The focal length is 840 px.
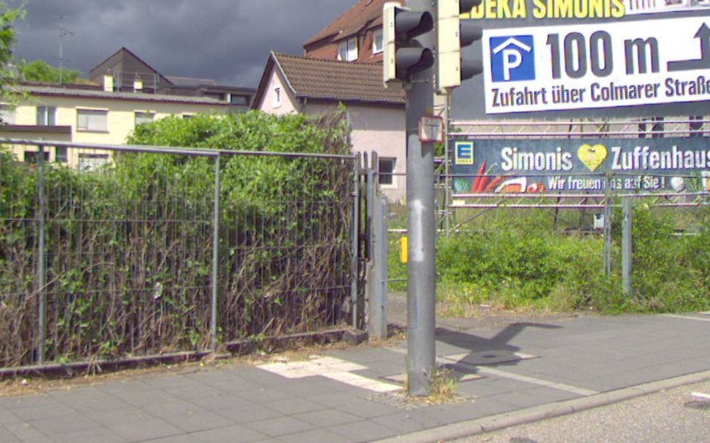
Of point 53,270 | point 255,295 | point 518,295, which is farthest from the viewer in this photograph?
point 518,295

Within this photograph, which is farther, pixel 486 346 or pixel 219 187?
pixel 486 346

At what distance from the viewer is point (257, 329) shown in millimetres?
8465

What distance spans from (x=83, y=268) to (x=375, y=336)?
133 inches

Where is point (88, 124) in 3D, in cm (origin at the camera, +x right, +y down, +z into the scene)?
(-1587, -557, 4907)

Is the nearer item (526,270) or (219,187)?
(219,187)

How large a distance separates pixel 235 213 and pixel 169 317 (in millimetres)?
1262

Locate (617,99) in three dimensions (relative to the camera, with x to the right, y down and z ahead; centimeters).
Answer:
(500, -224, 1638)

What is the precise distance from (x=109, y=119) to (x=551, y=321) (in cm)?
4289

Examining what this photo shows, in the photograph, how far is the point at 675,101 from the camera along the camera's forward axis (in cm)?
1645

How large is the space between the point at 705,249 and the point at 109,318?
997 cm

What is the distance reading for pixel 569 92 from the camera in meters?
16.3

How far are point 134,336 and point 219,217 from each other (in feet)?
4.32

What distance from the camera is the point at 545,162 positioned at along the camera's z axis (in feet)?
53.7

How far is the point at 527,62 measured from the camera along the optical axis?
16283mm

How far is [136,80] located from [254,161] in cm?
4872

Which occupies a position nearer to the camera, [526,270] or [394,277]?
[526,270]

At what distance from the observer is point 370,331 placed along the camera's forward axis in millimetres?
9166

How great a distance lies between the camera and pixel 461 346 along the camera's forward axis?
8921 millimetres

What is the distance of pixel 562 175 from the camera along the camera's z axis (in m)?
16.3

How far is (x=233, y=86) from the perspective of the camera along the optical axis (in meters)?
67.0

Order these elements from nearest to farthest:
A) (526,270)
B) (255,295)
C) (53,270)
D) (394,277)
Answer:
(53,270)
(255,295)
(526,270)
(394,277)

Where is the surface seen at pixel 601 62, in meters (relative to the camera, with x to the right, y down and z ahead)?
(4.68, -2.93, 16.34)
